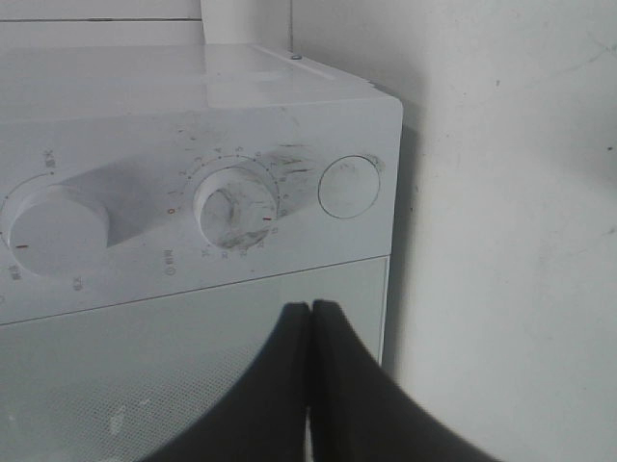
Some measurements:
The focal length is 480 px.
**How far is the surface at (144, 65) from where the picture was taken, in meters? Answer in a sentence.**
Relative to the camera, the surface at (144, 65) sits at a depth of 0.331m.

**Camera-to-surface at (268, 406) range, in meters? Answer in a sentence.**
The range from the camera to the surface at (268, 406) is 0.073m.

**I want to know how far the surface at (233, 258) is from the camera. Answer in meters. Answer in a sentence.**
Seen from the camera, the surface at (233, 258) lies at a depth of 0.248m.

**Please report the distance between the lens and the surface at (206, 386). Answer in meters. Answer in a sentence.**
The range from the camera to the surface at (206, 386) is 0.275m.

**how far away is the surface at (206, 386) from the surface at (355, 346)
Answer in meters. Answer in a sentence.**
A string stretched from the surface at (355, 346) to the surface at (206, 386) would measure 0.207m.

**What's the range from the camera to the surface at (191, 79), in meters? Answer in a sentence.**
The estimated depth of the surface at (191, 79) from the camera is 0.281m.

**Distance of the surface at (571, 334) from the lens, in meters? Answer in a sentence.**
In this image, the depth of the surface at (571, 334) is roughly 0.183m.

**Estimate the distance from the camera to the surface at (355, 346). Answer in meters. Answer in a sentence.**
The surface at (355, 346) has a depth from the camera of 0.093m.

